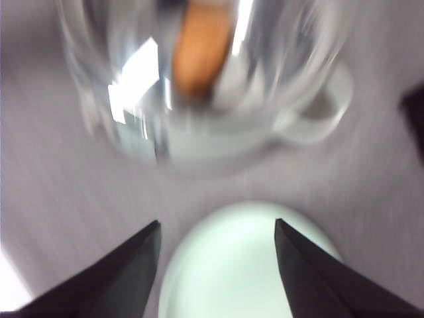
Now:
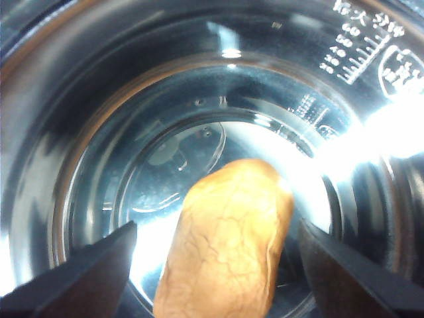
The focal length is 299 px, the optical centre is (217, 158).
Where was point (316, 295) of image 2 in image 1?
on the gripper
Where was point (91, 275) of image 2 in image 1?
on the gripper
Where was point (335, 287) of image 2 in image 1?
on the gripper
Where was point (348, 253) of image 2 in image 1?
on the gripper
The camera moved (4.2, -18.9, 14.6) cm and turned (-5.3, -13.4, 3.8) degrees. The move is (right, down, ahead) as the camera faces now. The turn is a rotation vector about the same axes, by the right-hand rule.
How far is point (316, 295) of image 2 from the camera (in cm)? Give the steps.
Match in image 1: it moves with the camera, so can't triangulate
Depth: about 10.9 cm
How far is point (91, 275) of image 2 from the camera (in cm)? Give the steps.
Match in image 1: it moves with the camera, so can't triangulate
Depth: about 8.7 cm
